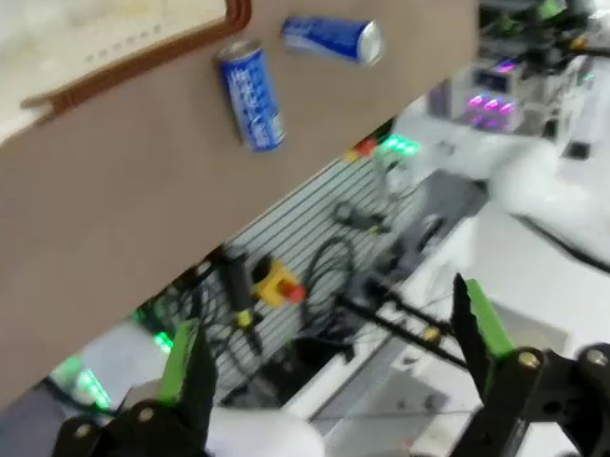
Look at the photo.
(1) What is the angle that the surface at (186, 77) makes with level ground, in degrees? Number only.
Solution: 0
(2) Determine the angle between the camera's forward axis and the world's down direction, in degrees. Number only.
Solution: 55
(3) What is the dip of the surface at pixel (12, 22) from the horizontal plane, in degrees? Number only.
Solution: 1
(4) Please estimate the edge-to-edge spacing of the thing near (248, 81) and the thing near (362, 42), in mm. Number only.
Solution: 43
